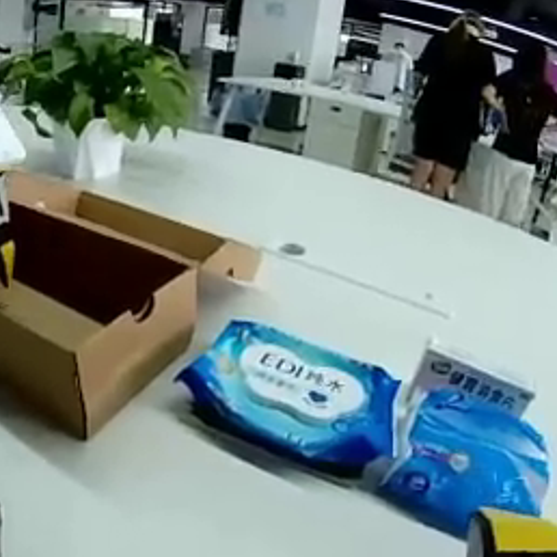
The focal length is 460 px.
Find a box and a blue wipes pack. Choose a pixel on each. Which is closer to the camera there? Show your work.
Box: pixel (83, 365), depth ≈ 29.6 cm
Blue wipes pack: pixel (266, 387), depth ≈ 36.0 cm
Compare the depths: 29.6 < 36.0
Answer: box
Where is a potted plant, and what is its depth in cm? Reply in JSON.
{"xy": [102, 87], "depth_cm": 73.0}
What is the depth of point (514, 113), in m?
2.229
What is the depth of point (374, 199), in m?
0.966
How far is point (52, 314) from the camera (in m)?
0.461
